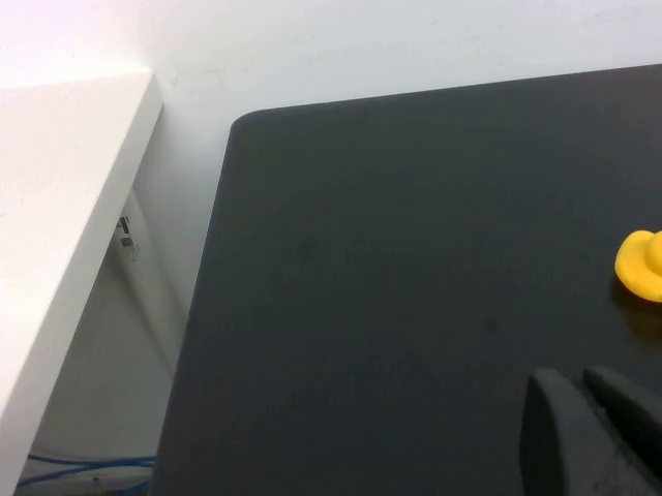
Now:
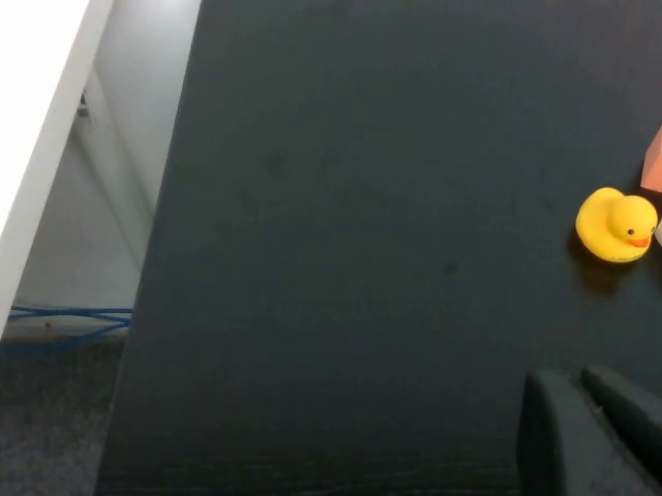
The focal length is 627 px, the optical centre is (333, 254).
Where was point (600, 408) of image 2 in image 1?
on the gripper
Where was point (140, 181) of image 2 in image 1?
[181, 310]
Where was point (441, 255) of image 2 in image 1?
[479, 315]
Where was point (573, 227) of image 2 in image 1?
[614, 274]
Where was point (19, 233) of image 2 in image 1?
[59, 331]
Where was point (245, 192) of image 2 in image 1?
[277, 278]
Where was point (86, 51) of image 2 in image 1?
[125, 174]
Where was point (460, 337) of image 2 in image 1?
[511, 392]
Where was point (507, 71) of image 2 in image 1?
[521, 148]
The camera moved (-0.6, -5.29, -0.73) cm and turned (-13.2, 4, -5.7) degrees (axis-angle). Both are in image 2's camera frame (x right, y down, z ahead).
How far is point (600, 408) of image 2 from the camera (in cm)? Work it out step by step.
Same point in image 1: it moves with the camera, so can't triangulate
Estimated depth ≈ 9.9 cm
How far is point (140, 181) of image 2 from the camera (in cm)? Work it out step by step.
Same point in image 1: (181, 310)
Lens distortion: small
Without the rotation = (181, 310) rotated by (13.2, -4, 5.7) degrees = (134, 146)
Disparity in y = 146 - 181 = -35 px
Pixels from centre = 146 - 254 = -108 px
Depth = (focal length · move down - pixels from centre · move ahead) / disparity = (627 · (-5.29) - (-108) · (-0.73)) / (-35) = (-3316.83 - 78.84) / (-35) = -3395.67 / (-35) = 97.0 cm
